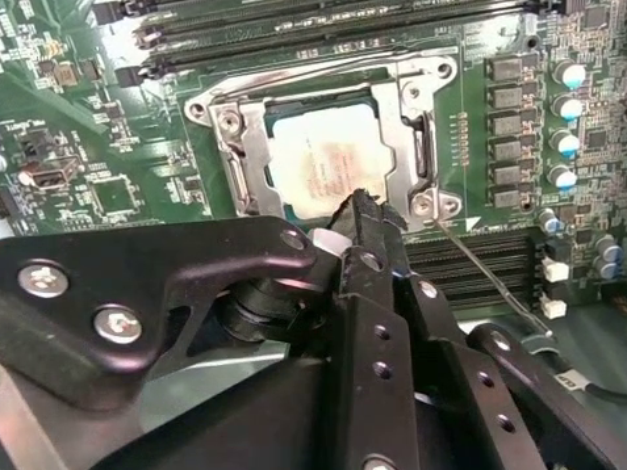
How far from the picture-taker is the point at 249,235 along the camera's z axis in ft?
0.345

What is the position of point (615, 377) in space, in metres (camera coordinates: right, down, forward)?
(0.122, 0.058, 0.204)

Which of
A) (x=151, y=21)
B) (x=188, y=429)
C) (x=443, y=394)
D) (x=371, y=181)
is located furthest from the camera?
(x=371, y=181)

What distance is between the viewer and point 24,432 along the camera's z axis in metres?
0.065

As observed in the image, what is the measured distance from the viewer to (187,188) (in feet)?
0.718

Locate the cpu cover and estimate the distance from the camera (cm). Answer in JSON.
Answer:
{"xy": [242, 159], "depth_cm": 20.6}

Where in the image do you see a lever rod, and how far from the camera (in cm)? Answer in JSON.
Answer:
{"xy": [480, 264], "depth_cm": 22.9}

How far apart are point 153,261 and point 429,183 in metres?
0.148

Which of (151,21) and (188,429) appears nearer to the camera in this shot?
(188,429)

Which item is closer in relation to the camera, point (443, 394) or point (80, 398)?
point (80, 398)

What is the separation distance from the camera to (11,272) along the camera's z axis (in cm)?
6.9

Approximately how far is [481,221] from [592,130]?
0.055 metres

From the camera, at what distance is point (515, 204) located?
211mm

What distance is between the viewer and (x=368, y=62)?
0.625 feet

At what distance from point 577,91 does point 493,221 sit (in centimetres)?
6.0

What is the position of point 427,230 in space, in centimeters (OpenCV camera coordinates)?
(4.9, -0.2, 22.4)

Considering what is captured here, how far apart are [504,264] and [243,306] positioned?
0.519ft

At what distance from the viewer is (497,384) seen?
0.092 meters

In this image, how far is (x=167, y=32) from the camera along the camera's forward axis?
0.187 metres
